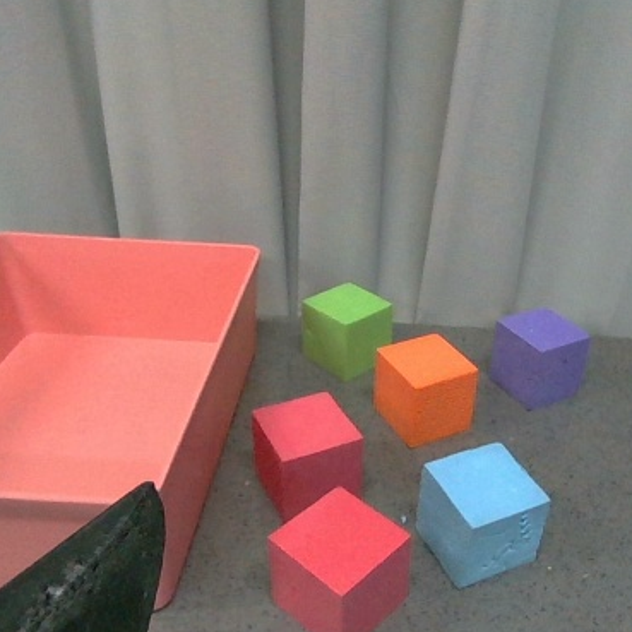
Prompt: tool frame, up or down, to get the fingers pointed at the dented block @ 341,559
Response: Down

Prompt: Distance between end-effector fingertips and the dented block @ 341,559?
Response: Roughly 286 mm

